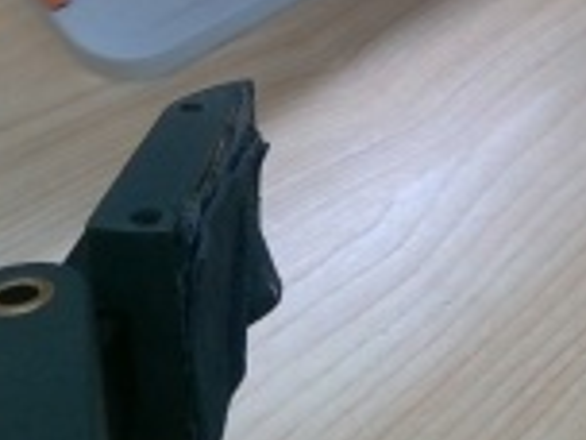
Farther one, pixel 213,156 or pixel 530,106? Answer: Pixel 530,106.
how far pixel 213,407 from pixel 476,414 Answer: About 164 millimetres.
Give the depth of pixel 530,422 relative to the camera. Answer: About 237 millimetres.
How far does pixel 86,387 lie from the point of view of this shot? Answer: About 64 millimetres.
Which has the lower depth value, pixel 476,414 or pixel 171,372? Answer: Pixel 171,372.
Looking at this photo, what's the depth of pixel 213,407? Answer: About 87 millimetres.
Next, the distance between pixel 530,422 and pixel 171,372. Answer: About 180 millimetres.
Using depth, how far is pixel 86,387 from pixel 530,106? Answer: About 243 millimetres.
